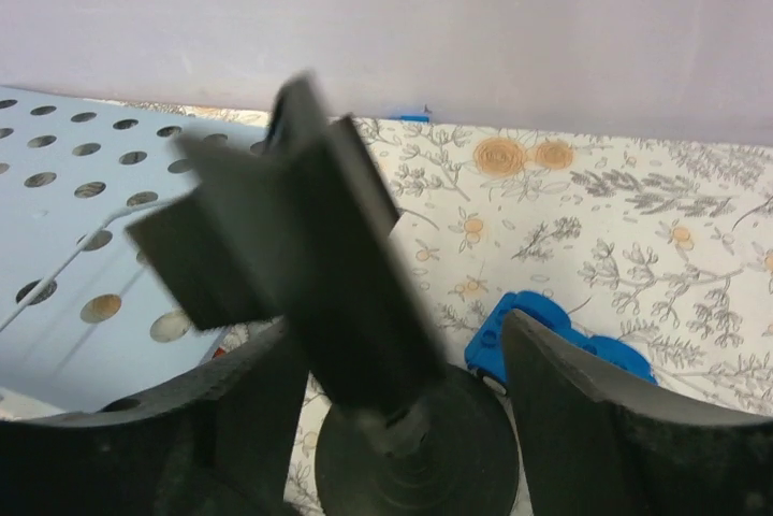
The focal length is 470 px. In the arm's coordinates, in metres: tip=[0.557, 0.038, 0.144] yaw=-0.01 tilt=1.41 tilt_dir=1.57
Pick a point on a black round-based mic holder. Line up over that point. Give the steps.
Black round-based mic holder: at (453, 452)
Going straight down, the gripper lands at: (426, 416)
Error right in the picture ~ 0.014 m
Error up in the picture ~ -0.023 m
Picture right, in the arm's axes = (cos(yaw), sin(yaw)) = (cos(-0.01), sin(-0.01)) = (1.000, -0.010)
Picture up, in the arm's axes = (-sin(yaw), cos(yaw)) = (0.010, 1.000)
Move = error right * picture right + error up * picture up = 0.014 * (1.000, -0.010) + (-0.023) * (0.010, 1.000) = (0.014, -0.023) m
New position = tip + move = (0.557, 0.038) + (0.014, -0.023) = (0.571, 0.015) m
Length of the move = sqrt(0.014**2 + (-0.023)**2) = 0.027 m
Lined up already (within 0.02 m)? 0.027 >= 0.02, so no
